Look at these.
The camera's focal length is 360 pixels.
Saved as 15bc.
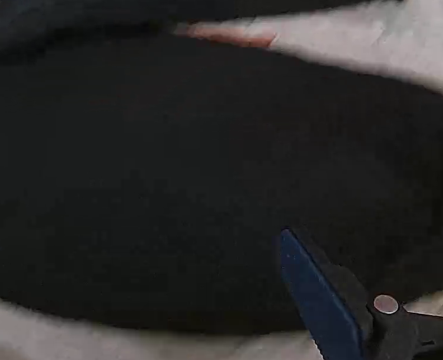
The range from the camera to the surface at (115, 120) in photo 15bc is 21cm.
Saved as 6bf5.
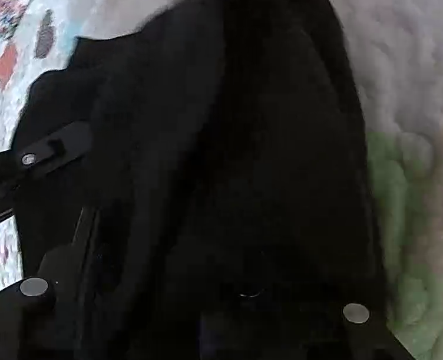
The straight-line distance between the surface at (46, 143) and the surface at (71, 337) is 12cm.
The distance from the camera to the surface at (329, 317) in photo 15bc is 9cm.
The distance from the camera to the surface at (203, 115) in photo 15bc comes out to 20cm.
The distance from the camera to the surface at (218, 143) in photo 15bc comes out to 19cm.
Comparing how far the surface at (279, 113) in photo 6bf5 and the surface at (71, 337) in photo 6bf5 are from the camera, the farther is the surface at (279, 113) in photo 6bf5.
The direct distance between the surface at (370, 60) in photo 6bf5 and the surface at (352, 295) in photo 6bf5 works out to 9cm.
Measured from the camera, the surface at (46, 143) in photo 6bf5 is 16cm away.
